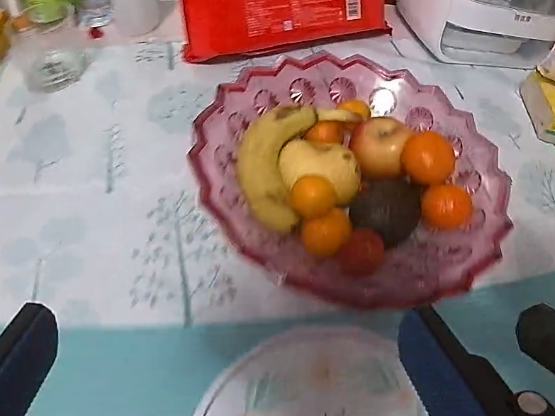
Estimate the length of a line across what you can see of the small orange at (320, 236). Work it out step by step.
Physical size ≈ 4.0 cm
Edge pixels: (303, 244), (351, 224)
Size in the image = √((351 − 303)² + (244 − 224)²) = 52 px
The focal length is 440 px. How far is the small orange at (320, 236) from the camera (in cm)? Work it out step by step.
Distance = focal length × physical size / size in the image = 440 × 4.0 / 52 = 33.8 cm
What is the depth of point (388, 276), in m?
0.31
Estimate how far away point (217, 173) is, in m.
0.35
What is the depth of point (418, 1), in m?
0.53
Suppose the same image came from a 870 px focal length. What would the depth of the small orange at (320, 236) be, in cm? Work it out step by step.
Distance = focal length × physical size / size in the image = 870 × 4.0 / 52 = 66.9 cm
